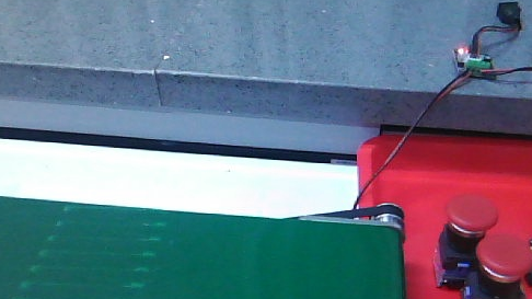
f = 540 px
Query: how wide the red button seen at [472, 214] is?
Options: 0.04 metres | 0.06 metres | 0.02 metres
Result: 0.04 metres
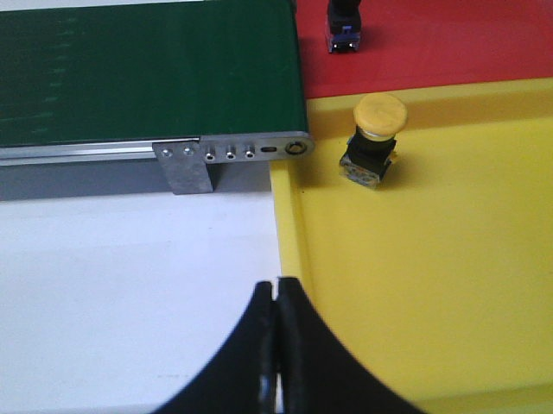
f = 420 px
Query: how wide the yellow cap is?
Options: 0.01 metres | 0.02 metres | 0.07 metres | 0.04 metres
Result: 0.04 metres
